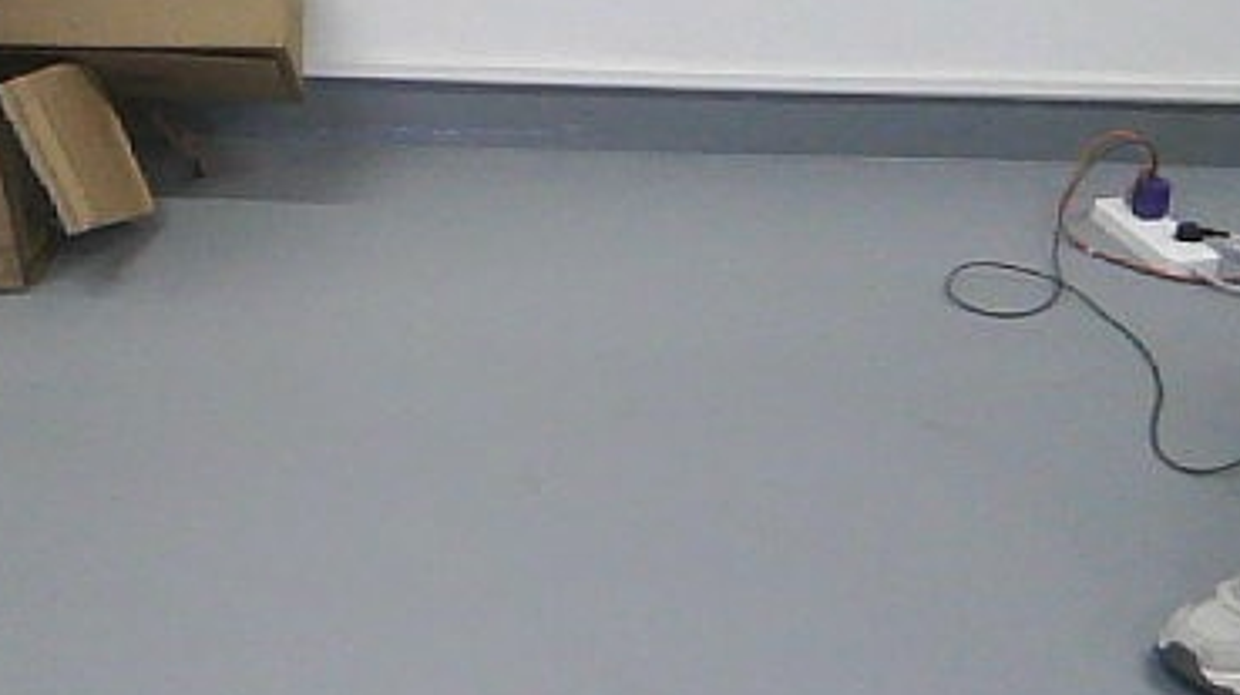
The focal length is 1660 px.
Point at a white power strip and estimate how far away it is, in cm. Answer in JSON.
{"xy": [1147, 240], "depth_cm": 234.8}
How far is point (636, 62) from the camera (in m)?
2.591
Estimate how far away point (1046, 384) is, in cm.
205.6
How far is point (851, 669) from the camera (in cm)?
157.9
